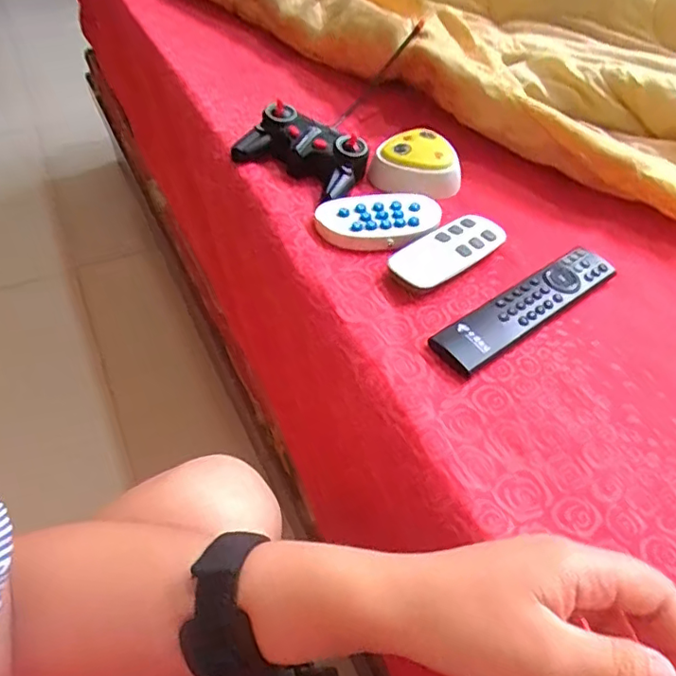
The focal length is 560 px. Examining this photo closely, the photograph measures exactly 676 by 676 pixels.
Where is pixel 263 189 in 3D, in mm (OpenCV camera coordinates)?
(-71, -141, 530)

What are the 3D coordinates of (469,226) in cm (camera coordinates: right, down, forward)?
(11.8, -10.0, 50.0)

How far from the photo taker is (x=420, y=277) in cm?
46.1

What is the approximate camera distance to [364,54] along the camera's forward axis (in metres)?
0.735

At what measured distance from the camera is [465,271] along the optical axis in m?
0.471

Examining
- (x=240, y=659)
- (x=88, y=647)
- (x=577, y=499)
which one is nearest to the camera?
(x=240, y=659)

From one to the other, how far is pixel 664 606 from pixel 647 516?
0.125m

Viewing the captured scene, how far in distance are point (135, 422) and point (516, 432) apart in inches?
50.78

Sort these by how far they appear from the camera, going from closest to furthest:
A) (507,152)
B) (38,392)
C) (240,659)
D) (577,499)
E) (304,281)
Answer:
(240,659) → (577,499) → (304,281) → (507,152) → (38,392)

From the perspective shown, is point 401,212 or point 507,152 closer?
point 401,212

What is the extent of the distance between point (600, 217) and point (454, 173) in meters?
0.158

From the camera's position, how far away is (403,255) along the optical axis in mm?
475

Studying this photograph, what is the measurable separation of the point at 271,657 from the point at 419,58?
2.052 feet

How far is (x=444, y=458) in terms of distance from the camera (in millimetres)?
347

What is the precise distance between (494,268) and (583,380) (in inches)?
4.89

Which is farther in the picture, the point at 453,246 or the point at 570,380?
the point at 453,246

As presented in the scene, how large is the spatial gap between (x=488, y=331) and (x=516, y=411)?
6.7 cm

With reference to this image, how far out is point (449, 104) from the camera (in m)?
0.638

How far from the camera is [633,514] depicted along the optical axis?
337 mm

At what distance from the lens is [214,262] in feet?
2.350

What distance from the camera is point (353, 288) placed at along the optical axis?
457 millimetres

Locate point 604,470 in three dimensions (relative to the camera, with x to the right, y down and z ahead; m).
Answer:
(0.171, 0.085, 0.357)

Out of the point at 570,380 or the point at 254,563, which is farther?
the point at 570,380
